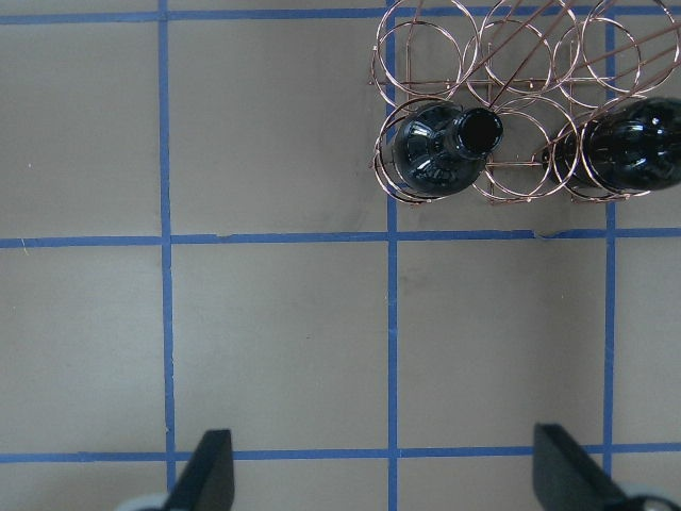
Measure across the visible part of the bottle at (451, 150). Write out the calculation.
Actual span ≈ 7.0 cm
Endpoints: (403, 120), (482, 169)
Span in pixels = √((482 − 403)² + (169 − 120)²) = 93 px
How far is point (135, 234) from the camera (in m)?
0.535
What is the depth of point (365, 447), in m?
0.543
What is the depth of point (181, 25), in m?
0.526
